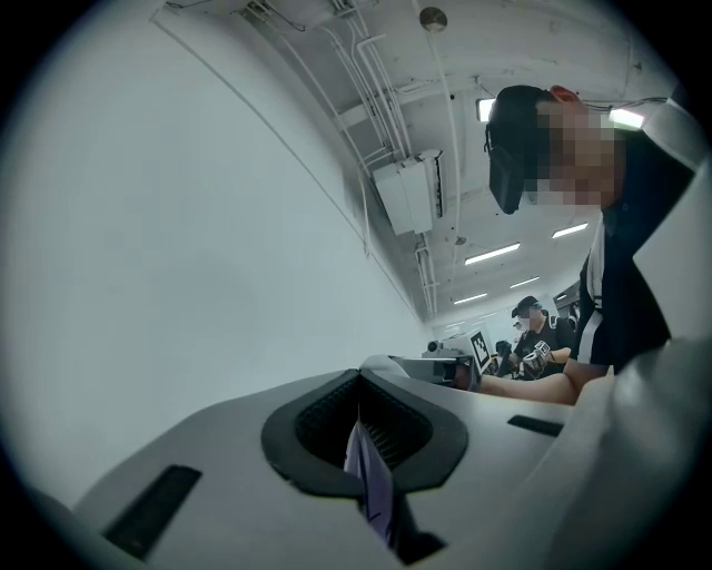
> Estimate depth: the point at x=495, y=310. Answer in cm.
551
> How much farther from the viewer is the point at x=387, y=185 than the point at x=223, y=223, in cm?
123
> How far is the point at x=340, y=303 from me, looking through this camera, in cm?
69
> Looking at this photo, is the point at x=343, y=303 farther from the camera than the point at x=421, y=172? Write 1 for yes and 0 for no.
0
